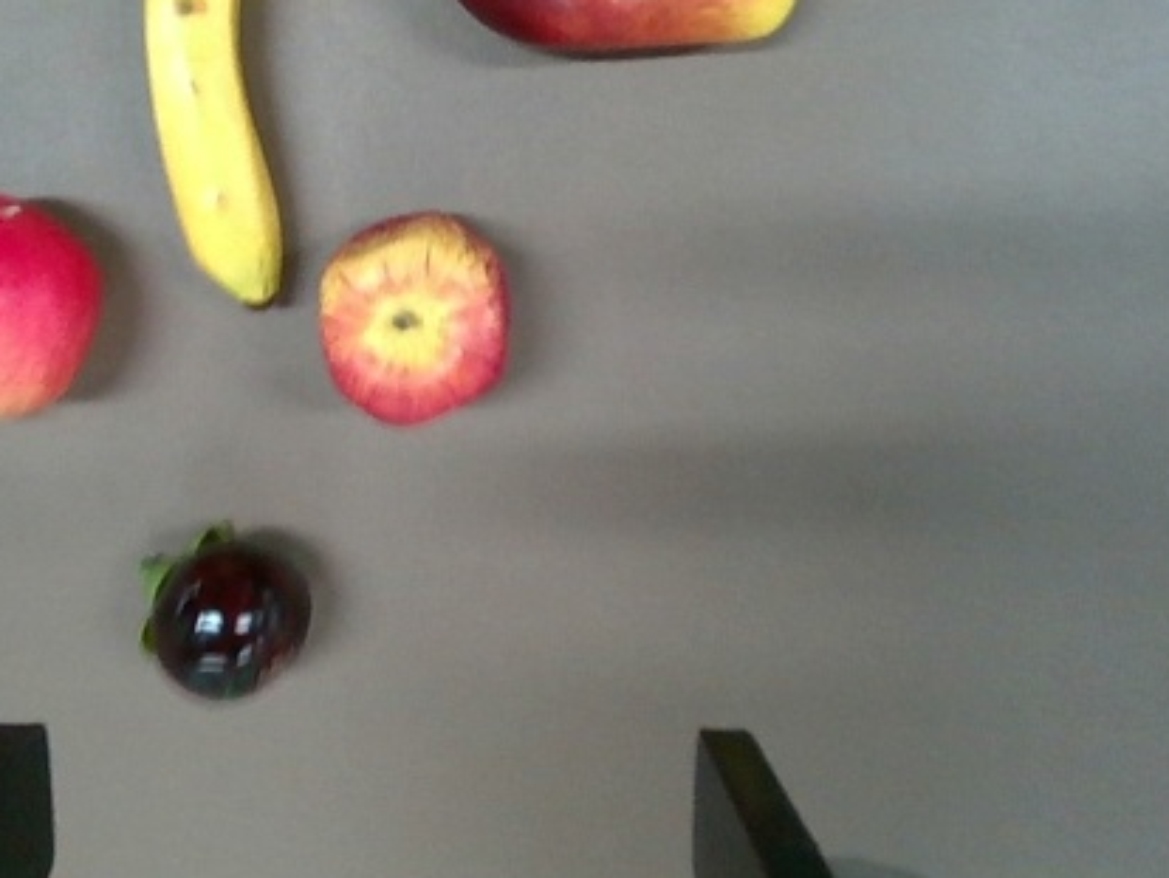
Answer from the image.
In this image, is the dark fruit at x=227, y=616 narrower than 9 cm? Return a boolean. True
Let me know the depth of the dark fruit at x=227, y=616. 40.0 cm
